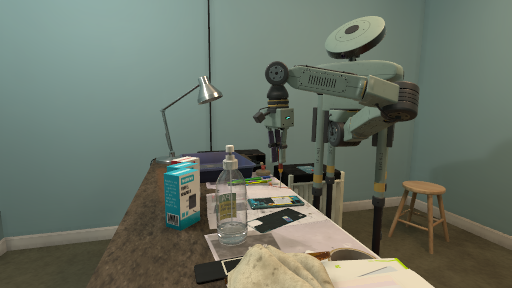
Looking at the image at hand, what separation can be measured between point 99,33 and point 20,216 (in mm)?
1459

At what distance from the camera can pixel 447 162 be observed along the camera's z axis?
243.5 centimetres

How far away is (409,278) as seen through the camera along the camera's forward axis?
393mm

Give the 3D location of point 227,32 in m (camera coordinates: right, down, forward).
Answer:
(-0.233, -0.910, 2.130)

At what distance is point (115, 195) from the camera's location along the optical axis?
206.9 centimetres

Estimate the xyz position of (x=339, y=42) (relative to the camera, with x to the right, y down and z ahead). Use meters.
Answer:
(0.348, -0.423, 1.087)

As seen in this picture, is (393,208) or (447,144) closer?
(447,144)

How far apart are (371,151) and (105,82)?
2.475 meters

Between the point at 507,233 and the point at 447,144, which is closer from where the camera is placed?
the point at 507,233

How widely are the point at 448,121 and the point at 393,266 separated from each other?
100.72 inches

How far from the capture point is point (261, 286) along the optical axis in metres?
0.344

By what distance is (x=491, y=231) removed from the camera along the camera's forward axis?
6.854 feet

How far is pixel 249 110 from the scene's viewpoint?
7.441 feet

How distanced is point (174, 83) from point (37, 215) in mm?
1415

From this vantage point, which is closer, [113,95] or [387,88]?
[387,88]

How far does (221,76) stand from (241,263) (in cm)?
193.2

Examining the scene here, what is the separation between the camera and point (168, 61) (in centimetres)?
204.0

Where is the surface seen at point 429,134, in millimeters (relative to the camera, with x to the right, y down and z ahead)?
(1732, -95, 2604)

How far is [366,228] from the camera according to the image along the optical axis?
7.559 feet

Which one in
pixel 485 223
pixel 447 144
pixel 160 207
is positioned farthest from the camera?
pixel 447 144

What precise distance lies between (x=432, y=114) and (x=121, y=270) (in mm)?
2928

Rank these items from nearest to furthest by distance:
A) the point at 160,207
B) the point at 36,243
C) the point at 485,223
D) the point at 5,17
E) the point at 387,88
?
the point at 387,88, the point at 160,207, the point at 5,17, the point at 36,243, the point at 485,223

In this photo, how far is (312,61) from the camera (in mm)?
2364
